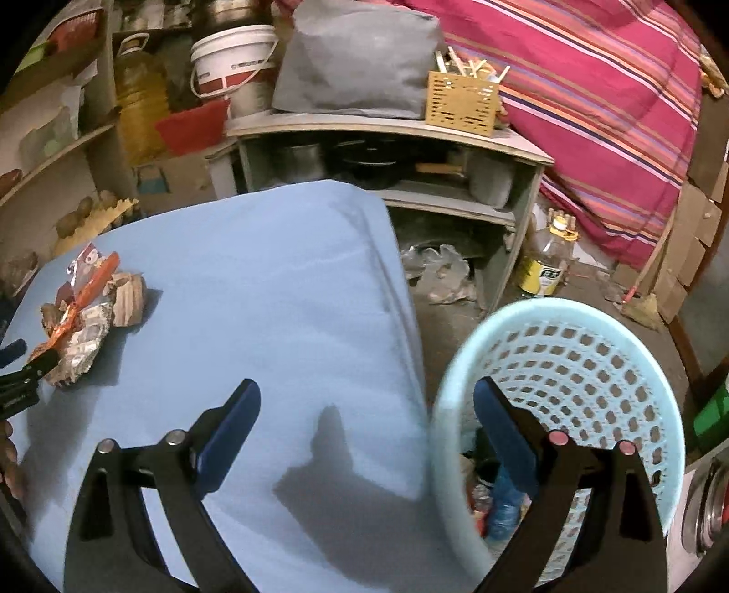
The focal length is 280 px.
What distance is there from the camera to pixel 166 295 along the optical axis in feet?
0.765

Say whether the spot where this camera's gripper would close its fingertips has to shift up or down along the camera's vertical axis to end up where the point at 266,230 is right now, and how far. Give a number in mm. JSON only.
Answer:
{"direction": "up", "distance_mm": 117}

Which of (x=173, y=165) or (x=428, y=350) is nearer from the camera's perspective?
(x=173, y=165)

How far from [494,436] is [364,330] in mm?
133

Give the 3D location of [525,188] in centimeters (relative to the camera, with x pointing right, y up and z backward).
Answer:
(38.0, 26.4, -55.2)

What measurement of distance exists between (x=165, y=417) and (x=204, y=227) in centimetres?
25.9

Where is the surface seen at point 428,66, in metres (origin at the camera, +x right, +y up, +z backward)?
(0.143, 0.532, -0.467)

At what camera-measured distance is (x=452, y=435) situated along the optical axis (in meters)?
0.129

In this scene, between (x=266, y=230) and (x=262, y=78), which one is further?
(x=262, y=78)

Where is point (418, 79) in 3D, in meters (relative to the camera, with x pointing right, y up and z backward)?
(0.122, 0.504, -0.488)

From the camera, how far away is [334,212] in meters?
0.331

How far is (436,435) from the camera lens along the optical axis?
133 mm

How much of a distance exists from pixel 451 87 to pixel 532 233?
619 millimetres

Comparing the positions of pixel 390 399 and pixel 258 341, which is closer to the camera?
pixel 390 399

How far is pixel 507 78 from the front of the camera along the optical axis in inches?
23.15

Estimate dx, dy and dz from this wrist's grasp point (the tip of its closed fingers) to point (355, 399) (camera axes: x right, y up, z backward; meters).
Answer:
(-0.008, -0.026, -0.038)

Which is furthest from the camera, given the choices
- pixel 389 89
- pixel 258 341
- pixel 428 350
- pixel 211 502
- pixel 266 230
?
pixel 428 350

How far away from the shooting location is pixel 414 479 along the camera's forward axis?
0.131 m

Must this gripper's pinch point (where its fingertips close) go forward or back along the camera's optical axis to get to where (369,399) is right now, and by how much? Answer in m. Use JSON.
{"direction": "forward", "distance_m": 0.039}

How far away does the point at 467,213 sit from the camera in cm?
64.9

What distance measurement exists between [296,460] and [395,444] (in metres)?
0.058

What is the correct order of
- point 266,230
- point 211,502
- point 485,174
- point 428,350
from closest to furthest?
point 211,502 < point 266,230 < point 485,174 < point 428,350

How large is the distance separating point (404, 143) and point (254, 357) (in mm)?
696

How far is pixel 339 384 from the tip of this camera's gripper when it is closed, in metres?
0.053

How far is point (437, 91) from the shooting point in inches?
18.32

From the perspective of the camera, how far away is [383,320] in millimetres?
214

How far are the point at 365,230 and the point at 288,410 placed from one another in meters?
0.223
